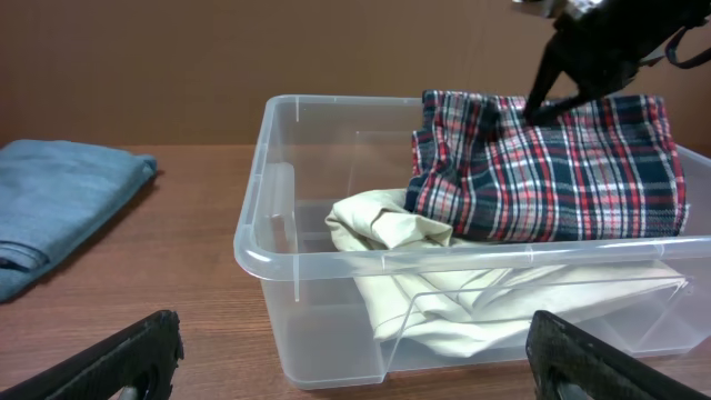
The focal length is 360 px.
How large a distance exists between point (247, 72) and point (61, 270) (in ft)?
1.140

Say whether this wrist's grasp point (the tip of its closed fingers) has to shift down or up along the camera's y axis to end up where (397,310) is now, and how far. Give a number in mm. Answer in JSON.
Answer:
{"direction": "down", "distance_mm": 27}

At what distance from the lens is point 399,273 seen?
17.5 cm

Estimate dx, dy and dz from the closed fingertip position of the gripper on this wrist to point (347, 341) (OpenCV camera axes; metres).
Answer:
(-0.005, 0.050, 0.119)

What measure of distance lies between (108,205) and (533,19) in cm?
63.5

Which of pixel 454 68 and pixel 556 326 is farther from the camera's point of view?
pixel 454 68

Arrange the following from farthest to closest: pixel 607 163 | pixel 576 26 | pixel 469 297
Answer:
pixel 607 163
pixel 576 26
pixel 469 297

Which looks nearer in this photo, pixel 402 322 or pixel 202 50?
pixel 402 322

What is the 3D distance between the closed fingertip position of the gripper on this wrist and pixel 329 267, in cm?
7.5

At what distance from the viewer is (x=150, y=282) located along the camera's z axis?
330 millimetres

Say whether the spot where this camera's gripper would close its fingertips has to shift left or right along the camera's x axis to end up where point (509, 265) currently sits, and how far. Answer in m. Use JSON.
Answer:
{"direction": "right", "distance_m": 0.078}

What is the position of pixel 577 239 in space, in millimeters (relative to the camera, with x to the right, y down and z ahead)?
(187, 33, 304)

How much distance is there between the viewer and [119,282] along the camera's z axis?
1.074ft

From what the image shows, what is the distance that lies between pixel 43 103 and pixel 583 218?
0.707 m

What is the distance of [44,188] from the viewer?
37.3cm

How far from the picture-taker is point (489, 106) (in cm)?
37.4

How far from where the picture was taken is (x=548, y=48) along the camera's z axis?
1.018 ft

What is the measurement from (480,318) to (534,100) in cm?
22.7

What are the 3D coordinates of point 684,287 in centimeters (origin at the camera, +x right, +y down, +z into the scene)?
(21.2, 5.6, 23.0)

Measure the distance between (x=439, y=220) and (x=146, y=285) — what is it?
27.1cm

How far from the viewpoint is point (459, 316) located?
0.218 meters

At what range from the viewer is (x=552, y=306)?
223 mm

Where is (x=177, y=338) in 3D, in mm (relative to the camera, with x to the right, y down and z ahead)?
(-48, 37, 96)

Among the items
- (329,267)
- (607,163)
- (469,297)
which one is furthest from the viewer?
(607,163)

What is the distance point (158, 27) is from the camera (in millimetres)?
489

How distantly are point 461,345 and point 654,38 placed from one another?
263mm
